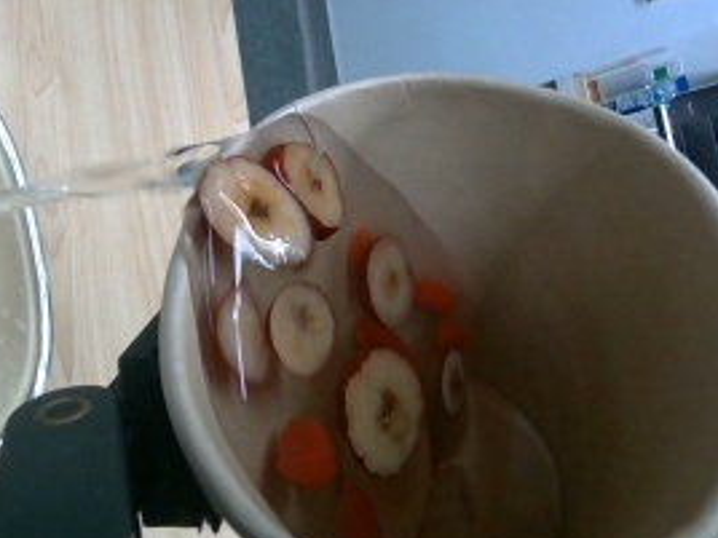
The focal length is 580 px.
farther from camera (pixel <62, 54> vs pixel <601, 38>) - pixel <601, 38>
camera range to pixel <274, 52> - 158 centimeters
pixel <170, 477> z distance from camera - 8 centimeters
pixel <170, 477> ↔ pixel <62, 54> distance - 37 centimeters
